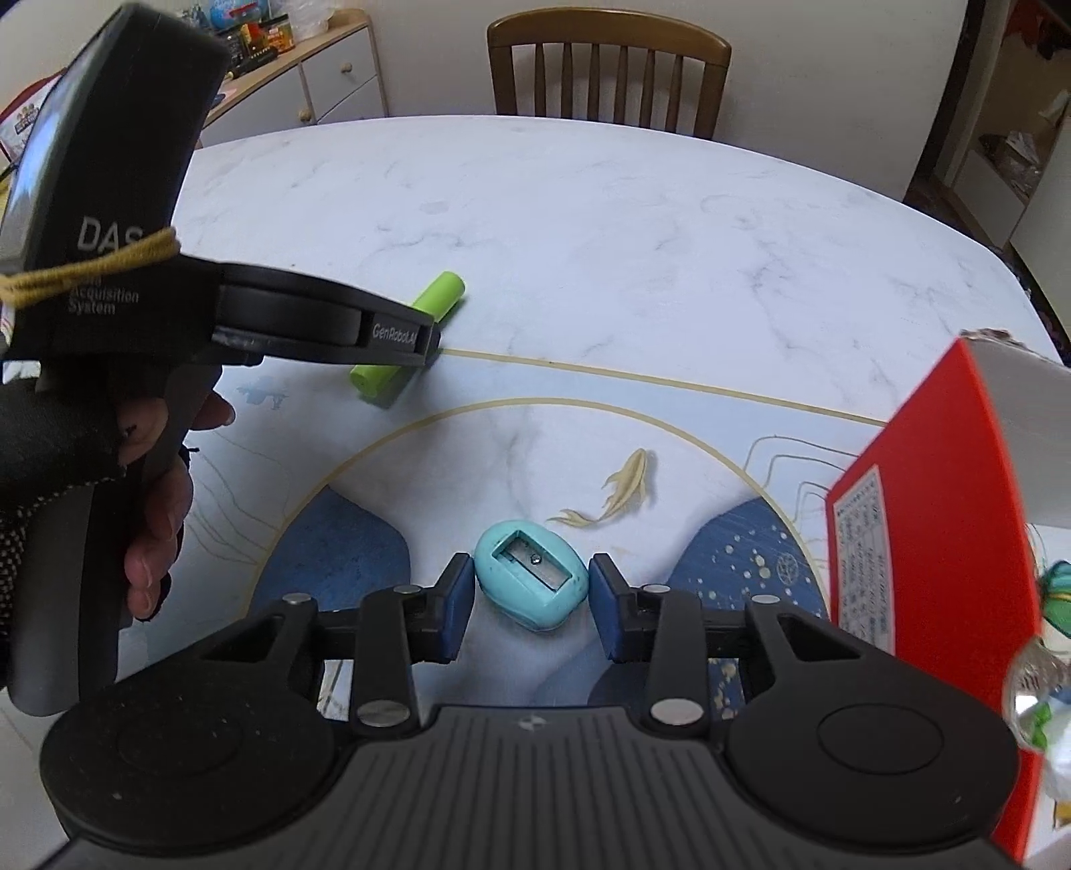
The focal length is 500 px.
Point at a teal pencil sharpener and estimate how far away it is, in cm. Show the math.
Pixel: (533, 583)
Edge pixels: (495, 605), (561, 538)
Apparent span = √((561 - 495)² + (605 - 538)²) = 94 px
Real span ≈ 2.7 cm
Depth = focal length × real span / apparent span = 500 × 2.7 / 94 = 14.4 cm
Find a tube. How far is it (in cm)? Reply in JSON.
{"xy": [439, 295], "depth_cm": 25.0}
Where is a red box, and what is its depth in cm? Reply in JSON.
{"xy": [938, 536], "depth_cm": 11.2}
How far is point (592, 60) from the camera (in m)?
0.758
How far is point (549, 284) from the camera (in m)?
0.273
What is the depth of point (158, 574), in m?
0.117
